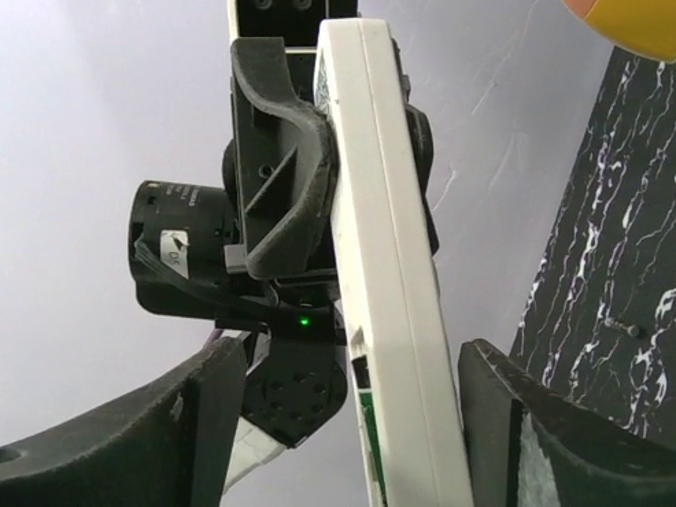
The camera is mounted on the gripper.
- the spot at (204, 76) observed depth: 0.698 m
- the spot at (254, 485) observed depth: 0.749 m
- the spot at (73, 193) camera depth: 0.695 m
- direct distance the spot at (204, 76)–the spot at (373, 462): 0.633 m
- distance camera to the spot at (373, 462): 0.138 m
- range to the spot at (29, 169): 0.688 m
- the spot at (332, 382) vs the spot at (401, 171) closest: the spot at (401, 171)
